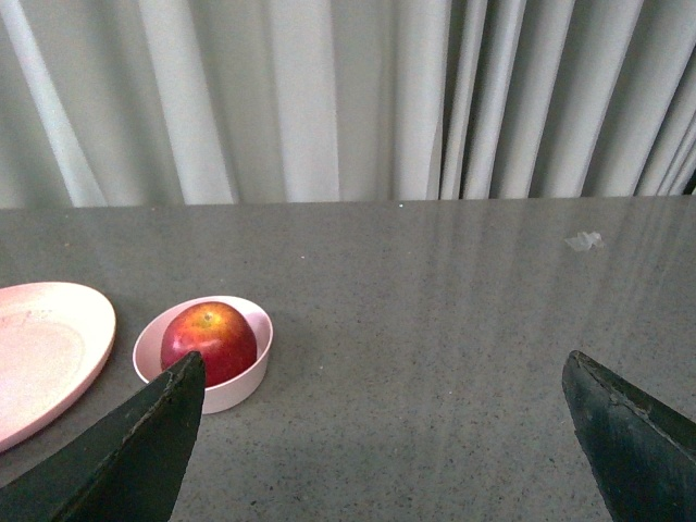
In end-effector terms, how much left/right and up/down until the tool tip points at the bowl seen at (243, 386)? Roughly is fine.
98 millimeters left, 201 millimeters down
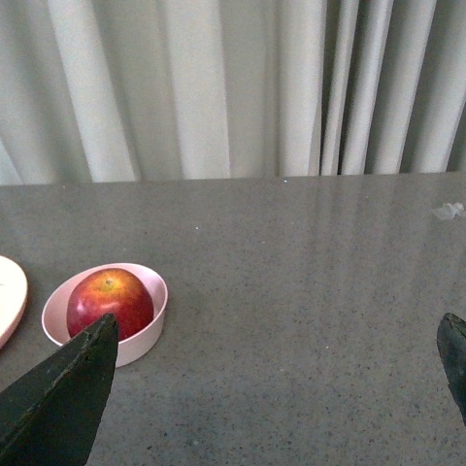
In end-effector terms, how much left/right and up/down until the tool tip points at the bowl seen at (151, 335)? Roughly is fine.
98 millimeters left, 196 millimeters down
